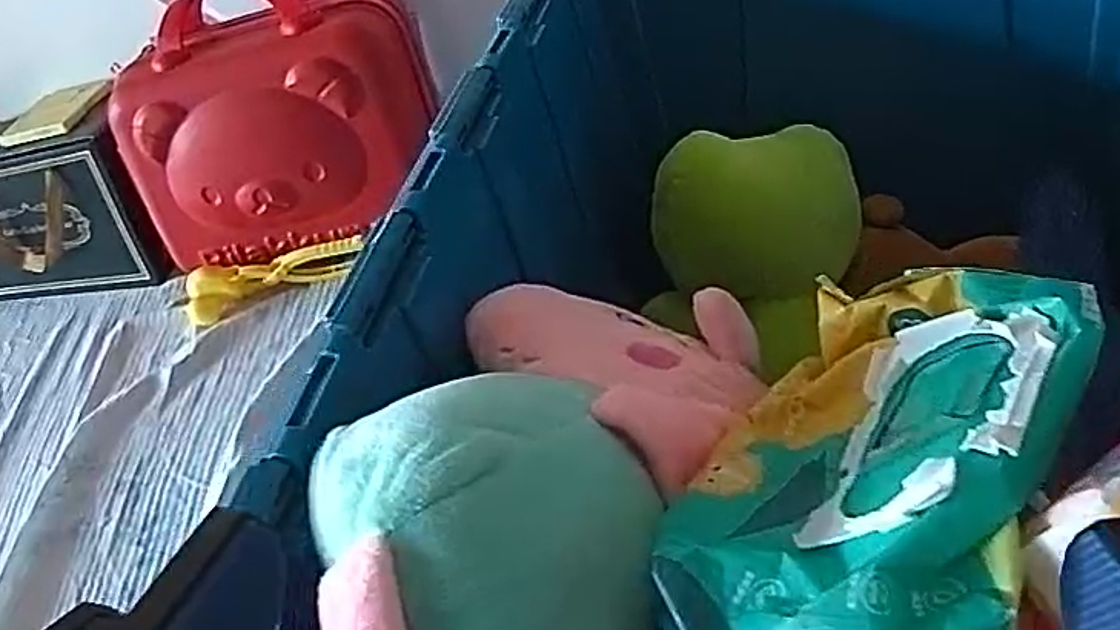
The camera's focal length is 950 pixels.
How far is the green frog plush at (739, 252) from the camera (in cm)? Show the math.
Physical span ≈ 11.8 cm
Opposite edges: (658, 257), (857, 247)
Span in pixels = sqrt((857 - 658)^2 + (257 - 247)^2) = 199 px
Distance from the camera = focal length * physical span / span in pixels = 950 * 11.8 / 199 = 56.3 cm
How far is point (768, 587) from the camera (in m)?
0.20
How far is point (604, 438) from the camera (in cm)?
23.6
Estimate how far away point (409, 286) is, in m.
0.31
